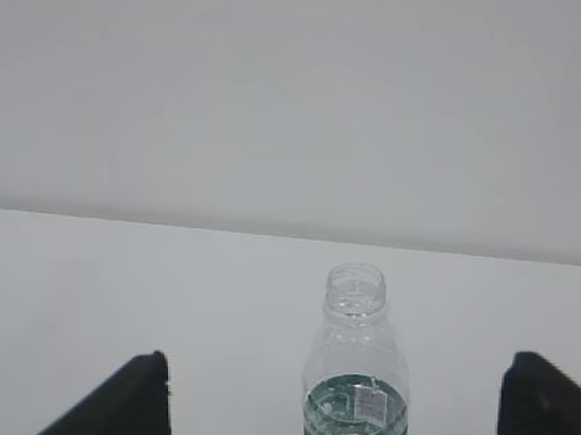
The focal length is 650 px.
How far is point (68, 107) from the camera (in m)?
0.650
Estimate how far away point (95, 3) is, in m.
0.584
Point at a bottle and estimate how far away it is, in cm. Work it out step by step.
Position in the image: (355, 382)
Edge pixels: (304, 401), (407, 398)
Size in the image = √((407 - 304)² + (401 - 398)²) = 103 px
True size ≈ 5.5 cm
Depth = focal length · true size / size in the image = 650 · 5.5 / 103 = 34.7 cm
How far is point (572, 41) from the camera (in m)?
0.534
